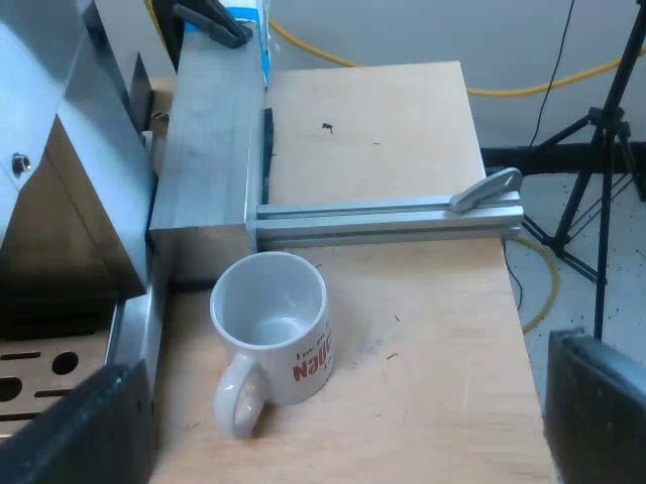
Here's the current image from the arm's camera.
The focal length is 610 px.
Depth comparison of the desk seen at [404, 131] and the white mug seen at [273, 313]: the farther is the desk.
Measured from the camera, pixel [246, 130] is 55.9 centimetres away.
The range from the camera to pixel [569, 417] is 9.7 centimetres.
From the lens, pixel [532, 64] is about 135.1 centimetres away.
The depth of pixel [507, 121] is 145.8 centimetres.
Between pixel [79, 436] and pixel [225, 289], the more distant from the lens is pixel [225, 289].
